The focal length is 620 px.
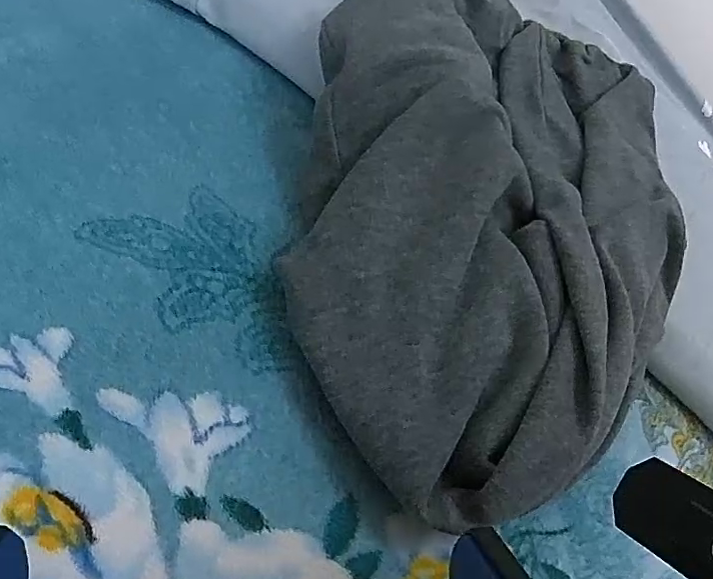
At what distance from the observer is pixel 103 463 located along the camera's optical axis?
15.6 centimetres

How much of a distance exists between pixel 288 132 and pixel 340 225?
9.4 cm

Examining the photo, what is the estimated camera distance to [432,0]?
0.909 ft

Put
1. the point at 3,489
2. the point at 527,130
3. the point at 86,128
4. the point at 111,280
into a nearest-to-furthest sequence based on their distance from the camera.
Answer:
the point at 3,489
the point at 111,280
the point at 86,128
the point at 527,130

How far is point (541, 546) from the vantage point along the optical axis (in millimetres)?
233

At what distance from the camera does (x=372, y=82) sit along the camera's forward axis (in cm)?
24.8

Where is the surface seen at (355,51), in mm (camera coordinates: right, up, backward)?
(3, 105, -258)

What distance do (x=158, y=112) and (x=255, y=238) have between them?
0.073m

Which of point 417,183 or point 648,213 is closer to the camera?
point 417,183

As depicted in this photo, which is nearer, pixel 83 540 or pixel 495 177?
pixel 83 540

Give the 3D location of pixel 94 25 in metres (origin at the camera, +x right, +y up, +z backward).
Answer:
(-0.119, 0.133, -0.260)

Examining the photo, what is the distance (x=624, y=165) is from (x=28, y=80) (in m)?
0.277

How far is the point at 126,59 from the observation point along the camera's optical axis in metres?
0.258

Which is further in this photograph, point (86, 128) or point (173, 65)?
point (173, 65)

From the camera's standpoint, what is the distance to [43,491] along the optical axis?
0.464 ft

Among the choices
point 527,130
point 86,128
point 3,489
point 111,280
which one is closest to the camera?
point 3,489

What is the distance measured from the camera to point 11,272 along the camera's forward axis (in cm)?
17.0

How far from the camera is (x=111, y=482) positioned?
0.506ft

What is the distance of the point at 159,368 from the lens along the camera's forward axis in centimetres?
18.2

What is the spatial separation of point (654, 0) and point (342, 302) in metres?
1.197

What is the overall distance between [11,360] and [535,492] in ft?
0.567

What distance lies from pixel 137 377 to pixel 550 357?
0.465ft

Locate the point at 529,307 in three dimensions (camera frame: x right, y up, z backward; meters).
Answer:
(0.061, -0.005, -0.211)
